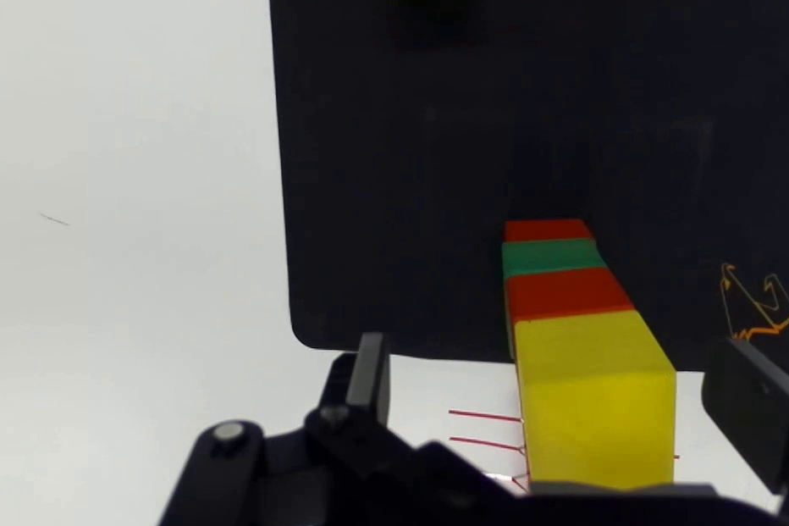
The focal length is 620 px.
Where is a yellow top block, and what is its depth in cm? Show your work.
Location: (601, 429)
Endpoints: (523, 410), (674, 395)
Span in pixels = √((674 - 523)² + (410 - 395)²) = 152 px
True span ≈ 4.8 cm
Distance = focal length × true span / span in pixels = 620 × 4.8 / 152 = 19.6 cm
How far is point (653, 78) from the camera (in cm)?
36.1
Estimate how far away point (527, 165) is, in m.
0.383
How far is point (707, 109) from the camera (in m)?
0.366
